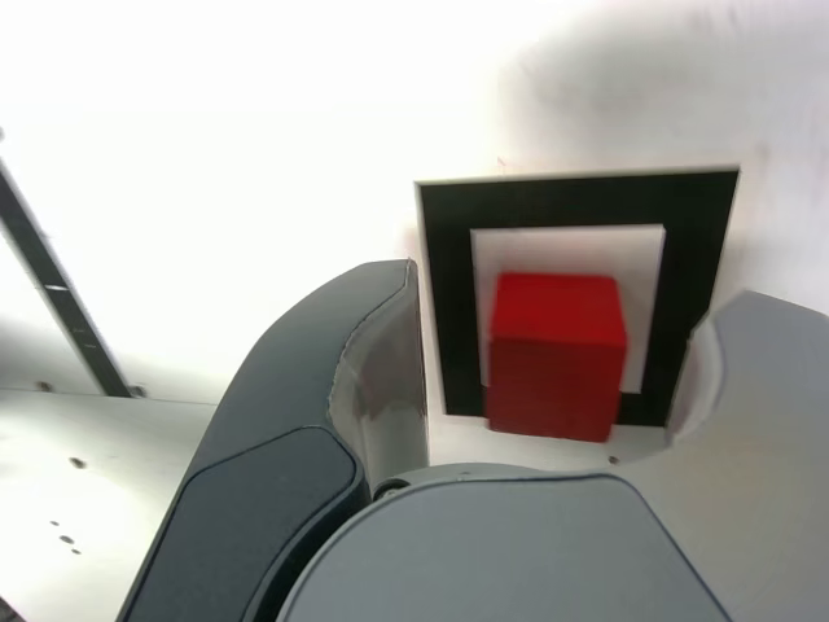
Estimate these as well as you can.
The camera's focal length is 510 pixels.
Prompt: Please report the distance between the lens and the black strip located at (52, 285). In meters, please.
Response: 0.236 meters.

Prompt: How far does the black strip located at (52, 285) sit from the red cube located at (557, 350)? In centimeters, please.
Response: 23.0 centimeters.

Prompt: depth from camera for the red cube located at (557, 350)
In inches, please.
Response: 5.9 inches.

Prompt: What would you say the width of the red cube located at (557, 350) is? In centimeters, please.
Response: 4.0 centimeters.

